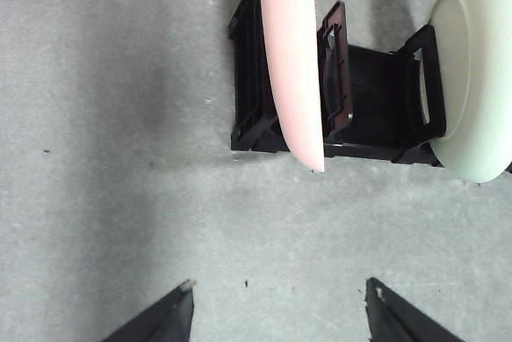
<question>gripper to the green plate at [489, 73] move?? left right up down fwd back
No need to be exact.</question>
<answer>139 mm to the right, 54 mm up and 176 mm forward</answer>
<question>Which way, and how far, should the hand shift sideways to be centered on the rack at [371, 100]? No need to be exact.</question>
<answer>92 mm to the right</answer>
<question>Am I supposed to move up or down in my camera frame to point at the rack at [371, 100]?</question>
<answer>Up</answer>
<question>Seen from my wrist camera, is the pink plate at [292, 64] above or below my line, and how far? No need to be exact.</question>
<answer>62 mm up</answer>
